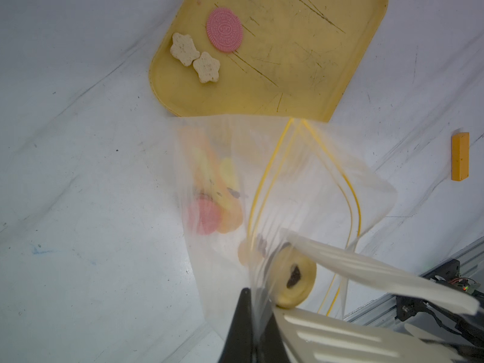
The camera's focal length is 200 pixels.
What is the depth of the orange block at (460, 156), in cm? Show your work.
Actual size ≈ 9.0 cm
Edge pixels: (460, 132), (460, 180)
Apparent size = 180 - 132 = 48 px
Distance from the camera = focal length · actual size / apparent size = 200 · 9.0 / 48 = 37.5 cm
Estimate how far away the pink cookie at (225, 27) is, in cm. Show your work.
Actual size ≈ 4.2 cm
Edge pixels: (211, 42), (237, 17)
Apparent size = √((237 - 211)² + (42 - 17)²) = 36 px
Distance from the camera = focal length · actual size / apparent size = 200 · 4.2 / 36 = 23.3 cm
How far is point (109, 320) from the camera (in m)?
0.248
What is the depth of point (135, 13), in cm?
20.5
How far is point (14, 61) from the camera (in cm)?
18.3
